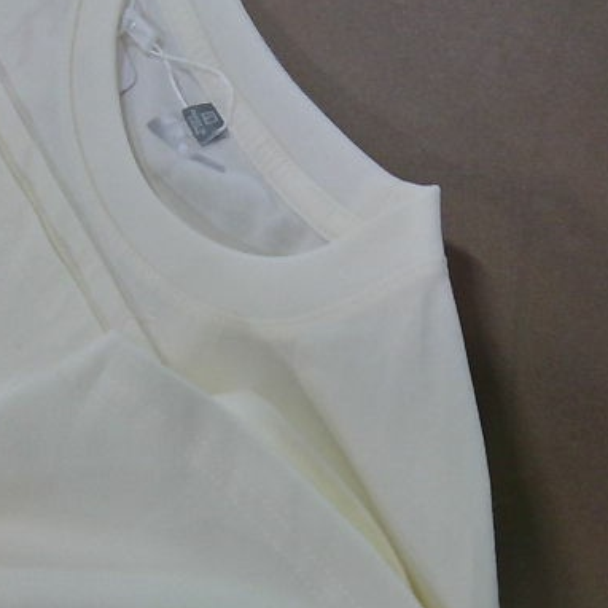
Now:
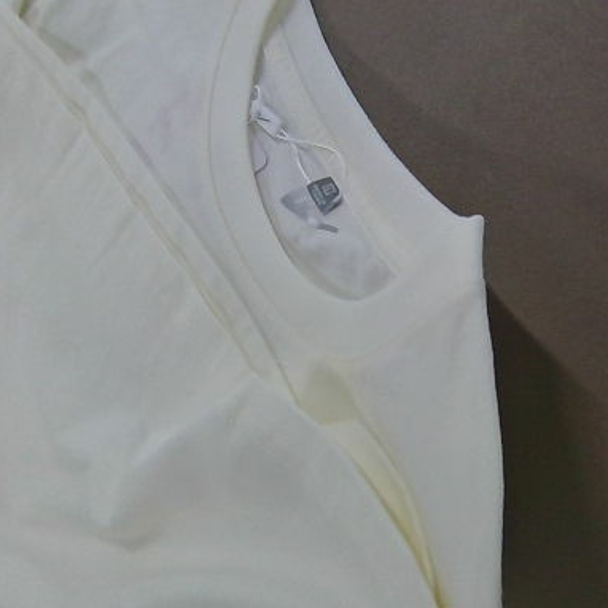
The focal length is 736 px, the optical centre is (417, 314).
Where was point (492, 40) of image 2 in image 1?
out of view
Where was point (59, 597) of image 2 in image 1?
out of view
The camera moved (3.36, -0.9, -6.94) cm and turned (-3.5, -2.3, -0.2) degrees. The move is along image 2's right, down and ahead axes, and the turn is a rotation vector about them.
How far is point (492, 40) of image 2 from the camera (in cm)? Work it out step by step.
In image 1: out of view, so can't triangulate
Estimated depth ~ 29.5 cm
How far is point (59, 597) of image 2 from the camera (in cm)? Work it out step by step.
In image 1: out of view, so can't triangulate
Estimated depth ~ 28.7 cm
